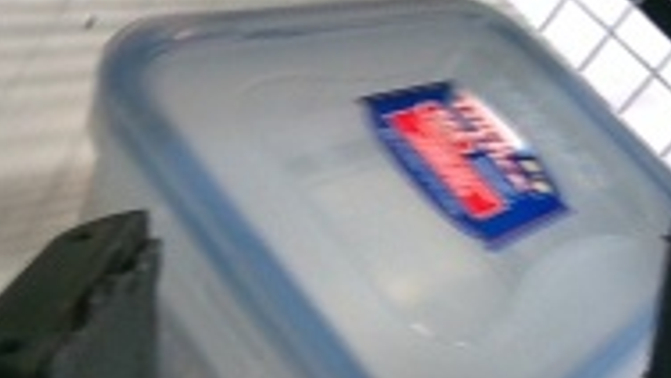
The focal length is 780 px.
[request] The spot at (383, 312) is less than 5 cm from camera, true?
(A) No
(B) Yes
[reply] (A)
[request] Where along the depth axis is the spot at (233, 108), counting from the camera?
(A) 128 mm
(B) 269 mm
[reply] (A)
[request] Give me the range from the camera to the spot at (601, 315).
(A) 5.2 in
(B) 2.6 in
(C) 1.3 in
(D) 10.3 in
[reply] (A)
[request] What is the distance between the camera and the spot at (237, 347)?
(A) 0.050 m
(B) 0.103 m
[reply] (B)
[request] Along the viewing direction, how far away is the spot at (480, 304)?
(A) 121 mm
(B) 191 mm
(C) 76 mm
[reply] (A)
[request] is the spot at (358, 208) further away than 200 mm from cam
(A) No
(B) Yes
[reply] (A)
